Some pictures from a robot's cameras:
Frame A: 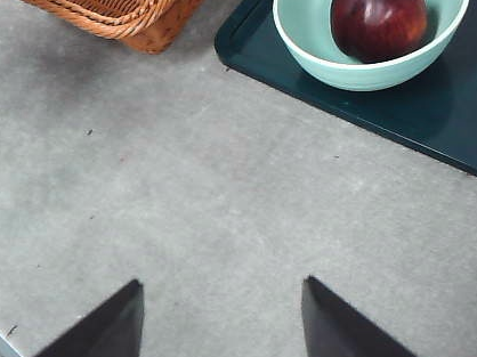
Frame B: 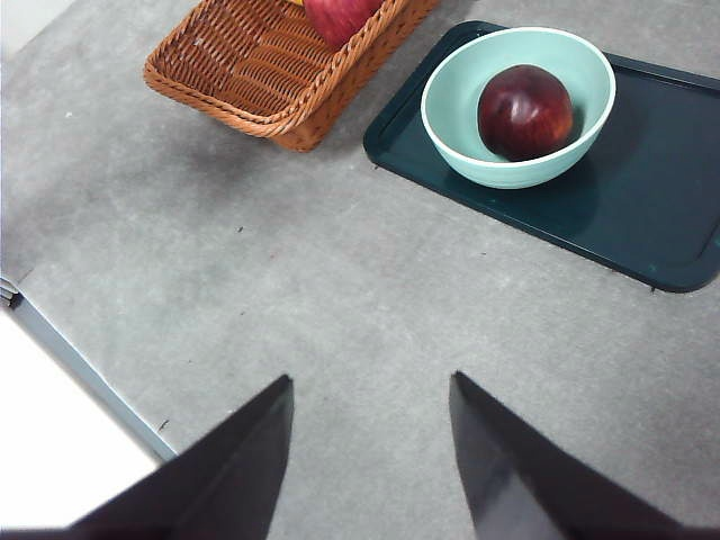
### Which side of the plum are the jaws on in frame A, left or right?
Left.

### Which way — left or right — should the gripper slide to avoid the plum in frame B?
Left.

